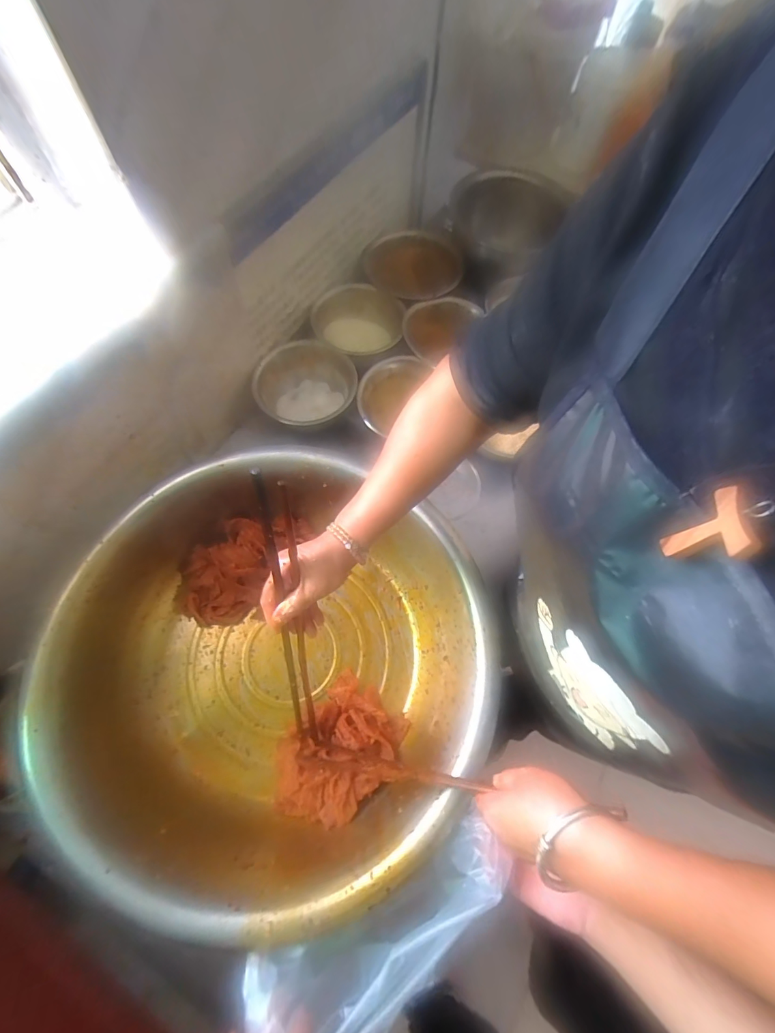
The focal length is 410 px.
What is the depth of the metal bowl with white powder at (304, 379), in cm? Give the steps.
Opposite edges: (251, 383), (358, 383)
Actual span: about 20.0 cm
Apparent span = 358 - 251 = 107 px
Depth = focal length * actual span / apparent span = 410 * 20.0 / 107 = 76.6 cm
